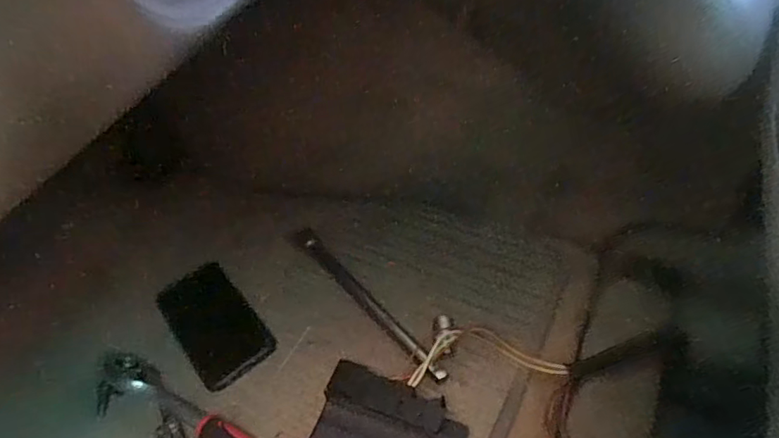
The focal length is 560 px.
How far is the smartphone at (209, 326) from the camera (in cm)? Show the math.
Opposite edges: (183, 276), (247, 372)
True size across the line of sight ≈ 12.6 cm
Size in pixels = √((247 − 183)² + (372 − 276)²) = 115 px
Distance from the camera = focal length × true size ÷ size in pixels = 560 × 12.6 ÷ 115 = 61.4 cm
